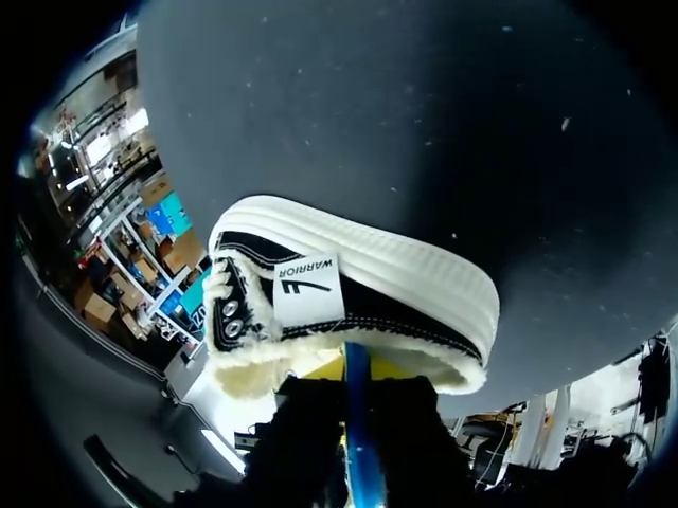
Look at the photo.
farther from lens, point 335,155 or point 181,359 ... point 181,359
depth to the white sole at 372,282 ... 101 millimetres
Euclidean point 494,349–the white sole at 372,282 ... 116 millimetres
real distance point 415,203 to point 385,209 ... 18 millimetres
farther target (point 227,231, point 393,119) ... point 227,231
camera-to-point 415,203 distance ... 97 millimetres
distance from camera to point 494,349 ... 135 millimetres
